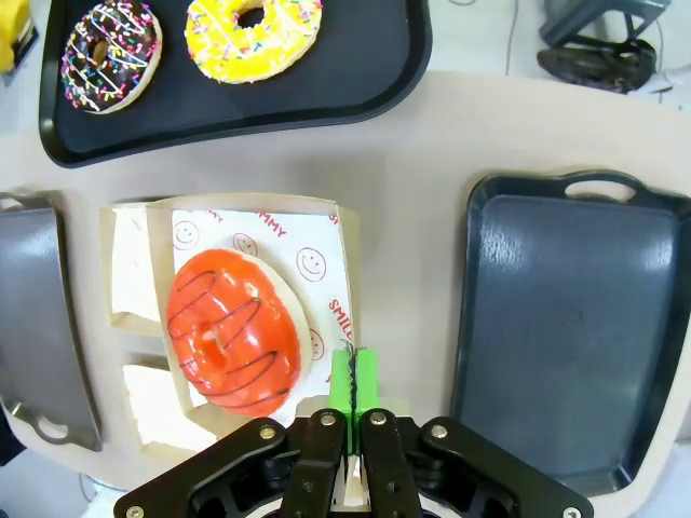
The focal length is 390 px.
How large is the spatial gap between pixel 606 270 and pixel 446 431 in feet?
1.167

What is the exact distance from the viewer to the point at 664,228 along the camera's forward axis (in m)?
0.330

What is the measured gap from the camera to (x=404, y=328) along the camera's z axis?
15.54 inches

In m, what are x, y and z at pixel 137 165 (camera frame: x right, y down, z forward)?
(-0.240, -0.119, 0.395)

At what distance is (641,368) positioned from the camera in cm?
36.4

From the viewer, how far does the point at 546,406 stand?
1.272ft

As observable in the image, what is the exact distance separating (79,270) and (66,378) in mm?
189

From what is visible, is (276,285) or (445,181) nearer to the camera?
(276,285)

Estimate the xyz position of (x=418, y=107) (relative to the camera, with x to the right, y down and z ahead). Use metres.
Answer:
(0.068, -0.154, 0.348)

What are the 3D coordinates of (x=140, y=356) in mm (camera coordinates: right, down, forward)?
(-264, 112, 447)

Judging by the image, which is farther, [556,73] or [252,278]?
[556,73]

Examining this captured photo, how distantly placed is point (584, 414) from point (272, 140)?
468 mm

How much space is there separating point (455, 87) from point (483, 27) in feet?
3.609

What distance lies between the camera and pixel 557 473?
40.6cm

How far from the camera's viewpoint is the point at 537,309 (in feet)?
1.207

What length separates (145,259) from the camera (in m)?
0.416

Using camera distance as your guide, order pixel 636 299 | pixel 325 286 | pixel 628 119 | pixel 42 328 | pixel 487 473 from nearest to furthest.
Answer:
pixel 487 473
pixel 325 286
pixel 628 119
pixel 636 299
pixel 42 328

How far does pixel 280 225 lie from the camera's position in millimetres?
170

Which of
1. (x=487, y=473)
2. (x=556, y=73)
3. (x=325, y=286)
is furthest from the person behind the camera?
(x=556, y=73)

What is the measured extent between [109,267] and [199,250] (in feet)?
1.041

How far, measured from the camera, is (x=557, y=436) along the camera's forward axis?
1.295ft

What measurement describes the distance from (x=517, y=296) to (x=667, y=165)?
0.239 m

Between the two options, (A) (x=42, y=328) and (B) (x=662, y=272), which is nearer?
(B) (x=662, y=272)
